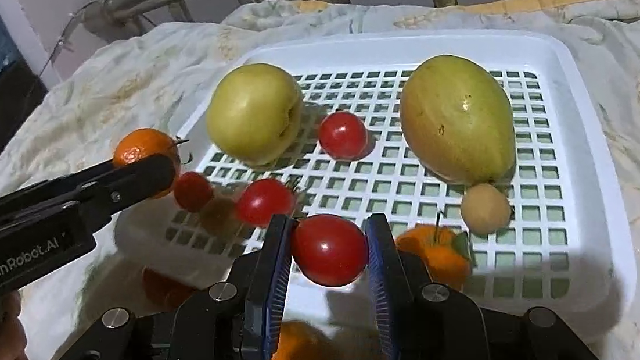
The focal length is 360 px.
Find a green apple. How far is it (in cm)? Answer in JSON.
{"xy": [255, 114], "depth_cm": 22.6}
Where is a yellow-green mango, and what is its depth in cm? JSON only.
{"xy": [455, 125], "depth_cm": 17.6}
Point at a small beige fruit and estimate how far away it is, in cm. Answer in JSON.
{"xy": [485, 208], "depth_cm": 16.5}
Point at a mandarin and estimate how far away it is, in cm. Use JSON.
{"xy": [435, 253], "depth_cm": 14.7}
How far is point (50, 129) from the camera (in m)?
0.37
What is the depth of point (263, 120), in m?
0.23
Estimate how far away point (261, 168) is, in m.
0.26
